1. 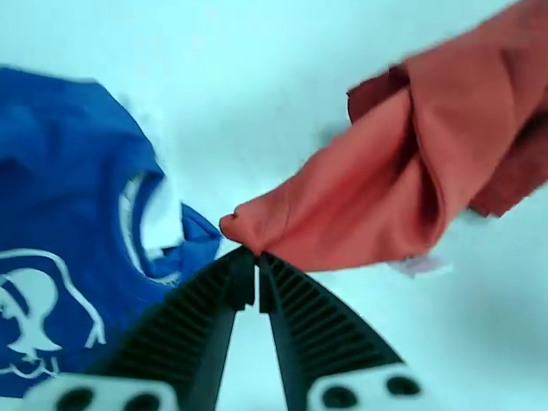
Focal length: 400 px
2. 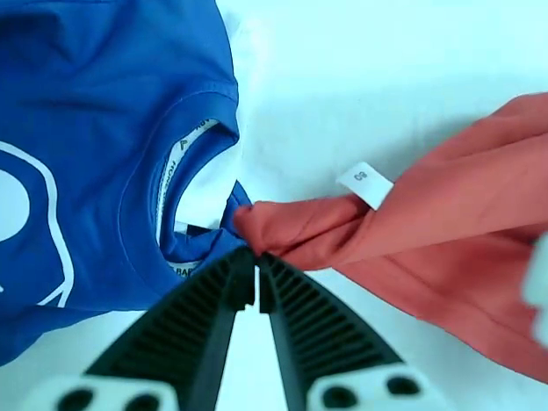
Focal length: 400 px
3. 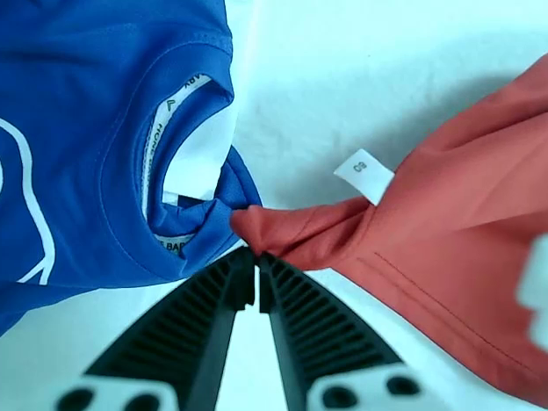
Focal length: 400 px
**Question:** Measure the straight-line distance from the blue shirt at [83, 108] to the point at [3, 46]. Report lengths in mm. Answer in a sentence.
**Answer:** The point at [3, 46] lies at a distance from the blue shirt at [83, 108] of about 38 mm.

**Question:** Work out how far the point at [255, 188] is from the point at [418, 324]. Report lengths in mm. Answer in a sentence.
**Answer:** The segment joining the point at [255, 188] and the point at [418, 324] has a length of 112 mm.

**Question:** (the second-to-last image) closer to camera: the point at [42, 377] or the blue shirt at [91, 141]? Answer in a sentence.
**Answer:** Looking at the point at [42, 377] and the blue shirt at [91, 141], what sits nearer the lens is the blue shirt at [91, 141].

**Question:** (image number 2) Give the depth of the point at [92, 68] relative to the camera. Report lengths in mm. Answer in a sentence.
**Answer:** The point at [92, 68] is at a depth of 181 mm.

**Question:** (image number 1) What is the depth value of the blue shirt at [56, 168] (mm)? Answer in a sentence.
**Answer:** The distance between the lens and the blue shirt at [56, 168] is 260 mm.

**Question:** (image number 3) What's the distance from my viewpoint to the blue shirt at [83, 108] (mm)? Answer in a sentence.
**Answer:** The distance between the lens and the blue shirt at [83, 108] is 170 mm.

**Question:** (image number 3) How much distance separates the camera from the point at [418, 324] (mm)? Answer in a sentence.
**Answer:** The point at [418, 324] is at a depth of 210 mm.

